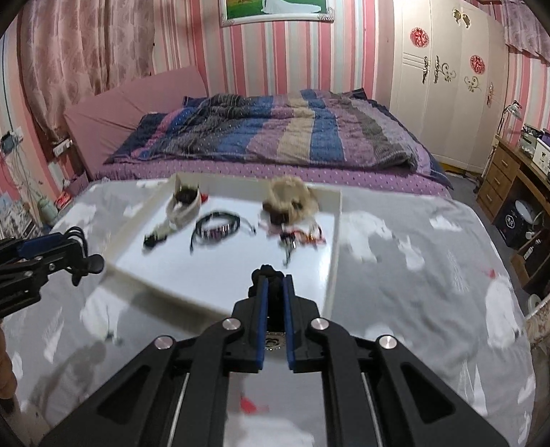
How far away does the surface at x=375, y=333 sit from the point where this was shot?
approximately 214 millimetres
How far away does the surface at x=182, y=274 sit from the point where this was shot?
approximately 284 millimetres
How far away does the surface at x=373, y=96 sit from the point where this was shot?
approximately 2222 millimetres
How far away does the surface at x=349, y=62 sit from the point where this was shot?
approximately 2012 millimetres
